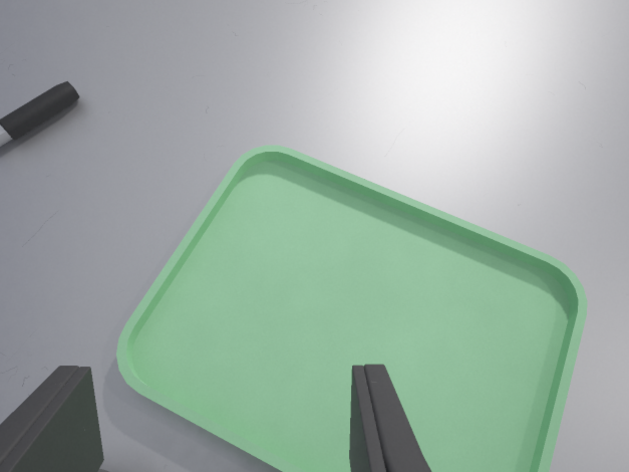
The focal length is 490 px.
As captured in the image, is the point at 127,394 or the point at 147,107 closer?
the point at 127,394

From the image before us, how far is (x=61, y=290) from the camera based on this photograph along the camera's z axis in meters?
0.217

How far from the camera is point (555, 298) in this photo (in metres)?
0.217

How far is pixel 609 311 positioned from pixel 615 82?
140 mm

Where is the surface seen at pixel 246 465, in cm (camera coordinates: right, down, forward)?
(-2.6, 8.8, 18.8)

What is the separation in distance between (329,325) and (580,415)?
4.22 inches

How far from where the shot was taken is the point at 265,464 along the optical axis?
188mm

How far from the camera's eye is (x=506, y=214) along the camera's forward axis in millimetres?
239

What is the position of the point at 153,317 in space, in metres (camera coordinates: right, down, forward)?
(-0.069, 0.035, 0.209)

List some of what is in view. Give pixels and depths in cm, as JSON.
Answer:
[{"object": "tray", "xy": [344, 297], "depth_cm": 21.5}, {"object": "plug", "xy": [32, 113], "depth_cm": 24.7}]

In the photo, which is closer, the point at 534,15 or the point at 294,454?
the point at 294,454

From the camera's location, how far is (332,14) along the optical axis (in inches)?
11.74

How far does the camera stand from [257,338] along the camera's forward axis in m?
0.206

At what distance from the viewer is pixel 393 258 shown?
22.4cm

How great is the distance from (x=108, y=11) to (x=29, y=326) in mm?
194

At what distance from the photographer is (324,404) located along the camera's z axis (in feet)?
0.641

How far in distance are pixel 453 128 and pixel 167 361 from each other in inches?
7.24

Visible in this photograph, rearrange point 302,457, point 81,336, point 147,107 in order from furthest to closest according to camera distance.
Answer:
point 147,107 → point 81,336 → point 302,457
